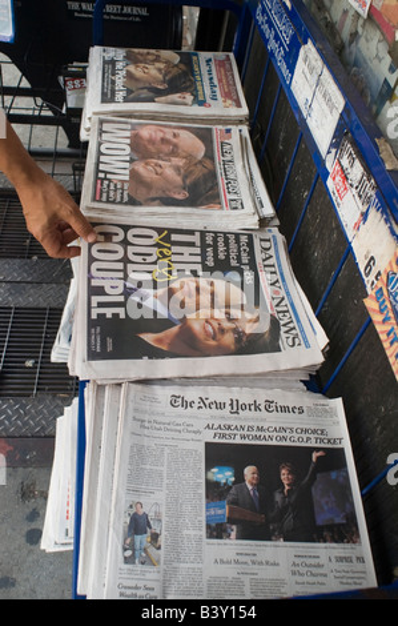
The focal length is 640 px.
The real-world width of the folded newspaper at (208, 500) is close to 34.0 centimetres.
From the lens, the folded newspaper at (208, 500) is about 78.1 centimetres away.
